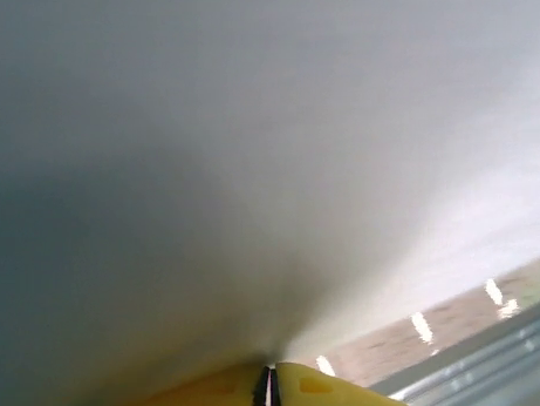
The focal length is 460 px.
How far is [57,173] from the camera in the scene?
0.045 meters

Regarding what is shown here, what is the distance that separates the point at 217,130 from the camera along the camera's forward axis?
2.10 inches

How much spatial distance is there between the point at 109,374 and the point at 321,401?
0.034 metres

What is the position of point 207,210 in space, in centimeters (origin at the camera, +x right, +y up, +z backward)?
(-0.8, -0.1, -6.0)

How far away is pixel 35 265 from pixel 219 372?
1.69 inches

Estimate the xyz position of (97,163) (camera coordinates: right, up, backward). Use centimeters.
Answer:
(-1.8, 0.4, -4.7)

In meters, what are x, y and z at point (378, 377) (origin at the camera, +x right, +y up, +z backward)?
(0.034, -0.055, -0.143)

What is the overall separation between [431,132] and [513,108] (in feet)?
0.057

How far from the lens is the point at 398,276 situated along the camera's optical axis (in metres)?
0.098

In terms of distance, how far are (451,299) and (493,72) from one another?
7.3cm

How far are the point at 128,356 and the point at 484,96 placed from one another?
2.72 inches

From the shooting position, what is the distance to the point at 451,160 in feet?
0.257

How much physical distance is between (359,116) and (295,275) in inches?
1.21

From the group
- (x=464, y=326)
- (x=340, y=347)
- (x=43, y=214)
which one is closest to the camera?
(x=43, y=214)

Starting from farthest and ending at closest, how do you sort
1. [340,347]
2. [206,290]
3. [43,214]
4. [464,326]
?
[464,326] → [340,347] → [206,290] → [43,214]

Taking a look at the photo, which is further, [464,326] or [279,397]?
[464,326]

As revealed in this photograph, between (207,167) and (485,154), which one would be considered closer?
(207,167)

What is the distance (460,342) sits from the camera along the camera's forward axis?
156 millimetres

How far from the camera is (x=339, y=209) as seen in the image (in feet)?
0.238

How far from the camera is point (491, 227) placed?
103mm

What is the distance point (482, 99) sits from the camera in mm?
71

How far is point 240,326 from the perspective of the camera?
0.269 feet
